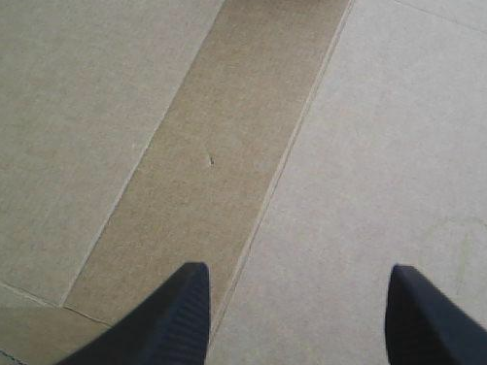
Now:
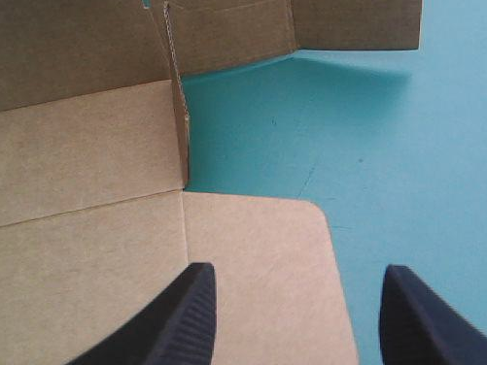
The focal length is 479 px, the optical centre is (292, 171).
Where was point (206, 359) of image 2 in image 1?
on the gripper
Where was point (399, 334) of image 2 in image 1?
on the gripper
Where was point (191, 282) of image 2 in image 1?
on the gripper
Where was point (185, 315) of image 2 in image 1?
on the gripper
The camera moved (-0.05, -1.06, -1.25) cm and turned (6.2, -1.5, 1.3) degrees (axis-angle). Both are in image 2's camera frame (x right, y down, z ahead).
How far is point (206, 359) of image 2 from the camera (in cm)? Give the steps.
In image 1: it moves with the camera, so can't triangulate
Estimated depth ≈ 11.4 cm
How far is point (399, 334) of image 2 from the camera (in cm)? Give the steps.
In image 1: it moves with the camera, so can't triangulate
Estimated depth ≈ 10.3 cm
